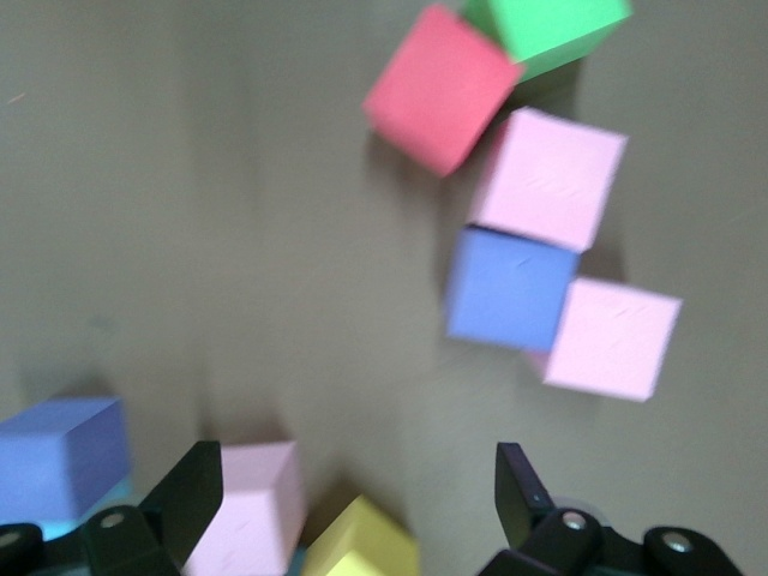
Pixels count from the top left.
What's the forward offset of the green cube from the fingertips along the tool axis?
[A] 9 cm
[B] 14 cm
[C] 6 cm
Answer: [A]
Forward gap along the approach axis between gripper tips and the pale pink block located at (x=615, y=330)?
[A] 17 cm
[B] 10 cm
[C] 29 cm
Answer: [B]
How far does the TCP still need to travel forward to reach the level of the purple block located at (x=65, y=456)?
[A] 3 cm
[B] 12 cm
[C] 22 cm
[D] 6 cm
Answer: [B]
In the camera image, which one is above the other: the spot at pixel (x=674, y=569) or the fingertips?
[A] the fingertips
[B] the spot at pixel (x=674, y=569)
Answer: [A]
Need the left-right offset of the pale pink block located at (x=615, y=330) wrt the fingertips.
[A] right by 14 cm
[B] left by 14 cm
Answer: [A]
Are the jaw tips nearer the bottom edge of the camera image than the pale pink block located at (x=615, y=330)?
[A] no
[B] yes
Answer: [B]
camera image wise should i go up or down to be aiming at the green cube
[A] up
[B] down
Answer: [A]
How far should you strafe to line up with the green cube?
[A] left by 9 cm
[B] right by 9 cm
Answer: [B]
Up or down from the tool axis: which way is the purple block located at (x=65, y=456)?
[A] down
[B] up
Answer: [A]
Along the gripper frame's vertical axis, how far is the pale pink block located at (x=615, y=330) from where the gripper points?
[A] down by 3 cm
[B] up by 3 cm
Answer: [B]
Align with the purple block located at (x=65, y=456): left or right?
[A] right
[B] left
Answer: [B]
